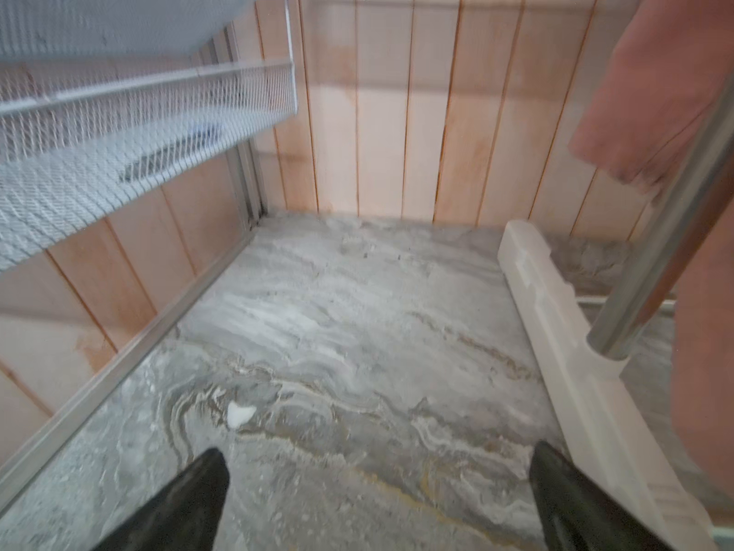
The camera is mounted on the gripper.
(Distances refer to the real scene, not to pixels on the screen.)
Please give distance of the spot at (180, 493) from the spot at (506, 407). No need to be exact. 208 millimeters.
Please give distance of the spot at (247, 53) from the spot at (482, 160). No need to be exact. 323 millimeters.
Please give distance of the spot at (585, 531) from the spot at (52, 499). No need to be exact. 275 millimeters.
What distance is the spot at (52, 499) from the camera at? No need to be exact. 187 millimeters.
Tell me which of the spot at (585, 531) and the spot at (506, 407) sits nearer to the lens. The spot at (585, 531).
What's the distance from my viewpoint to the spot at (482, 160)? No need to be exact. 406 millimeters.
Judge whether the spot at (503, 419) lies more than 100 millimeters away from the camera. Yes.
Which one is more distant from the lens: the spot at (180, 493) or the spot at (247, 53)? The spot at (247, 53).
